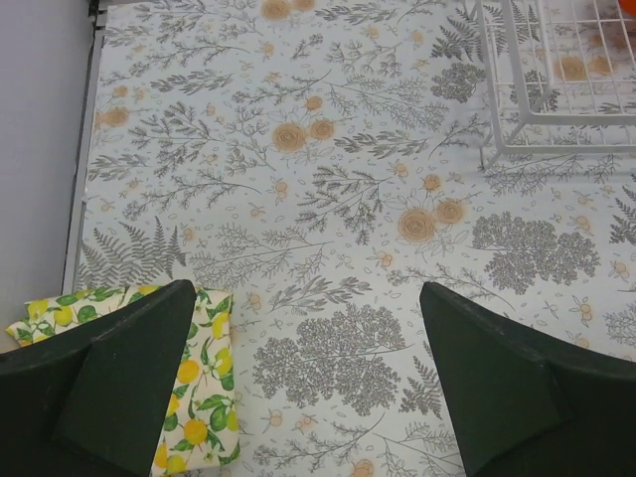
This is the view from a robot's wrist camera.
viewer distance to the point at (578, 158): 0.44 m.
depth reading for the point at (80, 201): 0.46 m.
the point at (256, 440) vs the point at (140, 124) closest: The point at (256, 440).
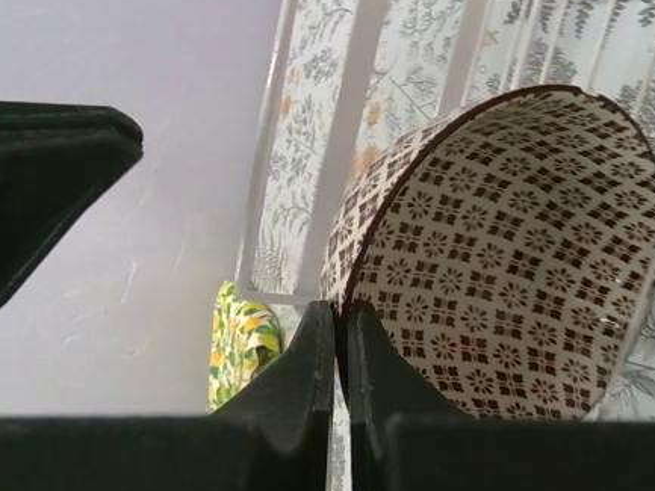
viewer distance to the point at (404, 8): 0.46 m.
depth reading for the point at (88, 9): 0.68 m.
the point at (374, 366) vs the point at (598, 177) closest: The point at (374, 366).
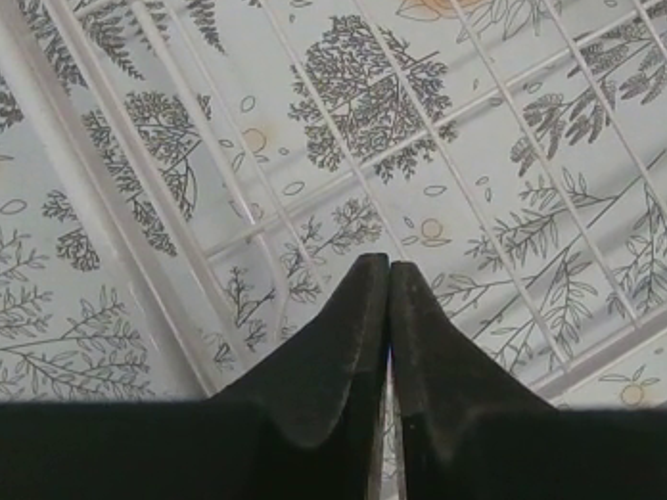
viewer distance to the point at (436, 393): 0.08 m.
depth reading for the point at (163, 22): 0.27 m.
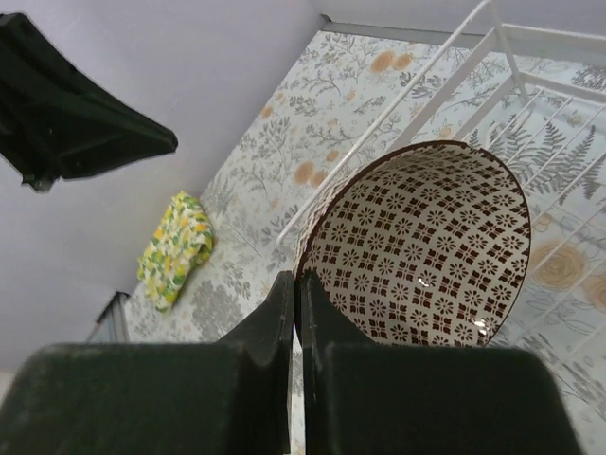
viewer distance to the point at (78, 322): 0.83 m.
depth reading for the point at (398, 433): 0.03 m.
